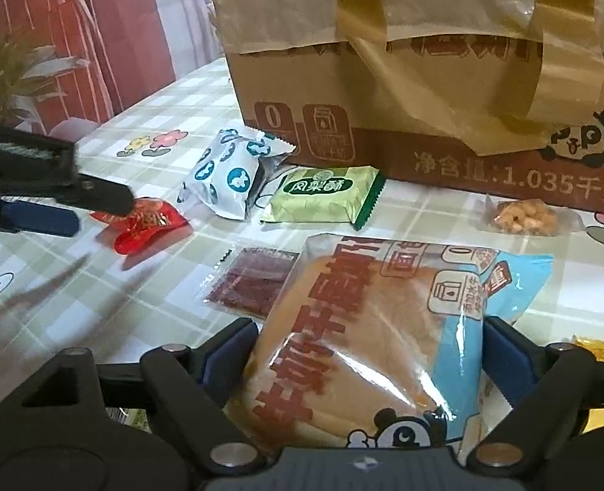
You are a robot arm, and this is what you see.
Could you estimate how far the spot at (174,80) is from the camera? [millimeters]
~662 millimeters.
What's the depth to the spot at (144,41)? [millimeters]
~597 millimeters.
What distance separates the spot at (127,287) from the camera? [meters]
~0.261 meters.
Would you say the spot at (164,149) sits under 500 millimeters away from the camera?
Yep.
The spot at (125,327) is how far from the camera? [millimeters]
~234 millimeters.
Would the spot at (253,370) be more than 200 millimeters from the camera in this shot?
Nope.
